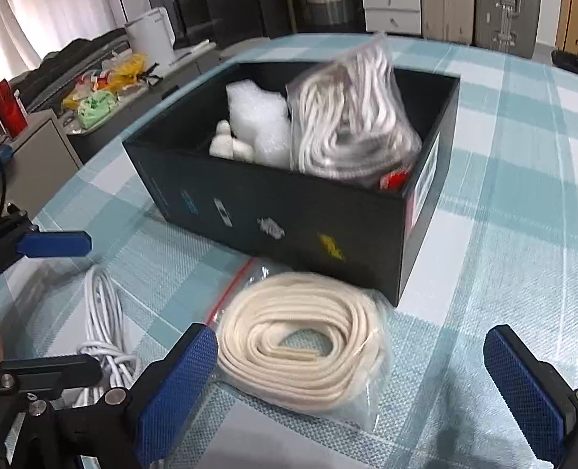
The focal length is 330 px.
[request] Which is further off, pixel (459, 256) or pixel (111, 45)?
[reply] pixel (111, 45)
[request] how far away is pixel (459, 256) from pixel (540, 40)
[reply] 91 in
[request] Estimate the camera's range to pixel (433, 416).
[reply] 4 in
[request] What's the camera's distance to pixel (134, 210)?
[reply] 10 in
